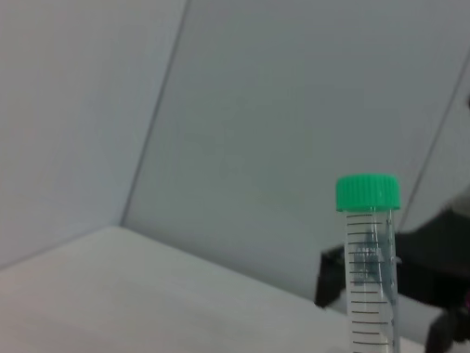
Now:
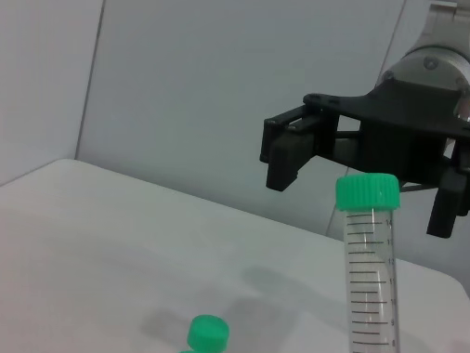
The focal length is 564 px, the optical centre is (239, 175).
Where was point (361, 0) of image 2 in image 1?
[409, 105]
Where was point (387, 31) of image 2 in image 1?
[434, 136]
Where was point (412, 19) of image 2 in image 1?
[459, 126]
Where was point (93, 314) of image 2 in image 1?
out of view
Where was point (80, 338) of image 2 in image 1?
out of view
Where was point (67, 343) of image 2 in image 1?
out of view
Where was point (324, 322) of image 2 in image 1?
out of view
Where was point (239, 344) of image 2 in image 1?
out of view
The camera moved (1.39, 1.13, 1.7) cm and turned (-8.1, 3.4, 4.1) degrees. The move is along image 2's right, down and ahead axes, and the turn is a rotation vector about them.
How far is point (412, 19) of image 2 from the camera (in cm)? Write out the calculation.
Match in image 1: (459, 126)
Lens distortion: small
Without the rotation = (459, 126) rotated by (8.1, -3.4, -4.1) degrees = (419, 31)
Parallax in y = 31 − 19 = 12 px
Pixels from centre = 31 − 175 = -144 px
Depth = (focal length × move down − pixels from centre × move ahead) ÷ parallax = (564 × 1.13 − (-144) × 1.7) ÷ 12 = (637.32 − (-244.8)) ÷ 12 = 882.12 ÷ 12 = 73.5 cm
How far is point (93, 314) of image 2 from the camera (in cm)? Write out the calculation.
Match in image 1: out of view, so can't triangulate
Depth by eye ≈ 46.2 cm
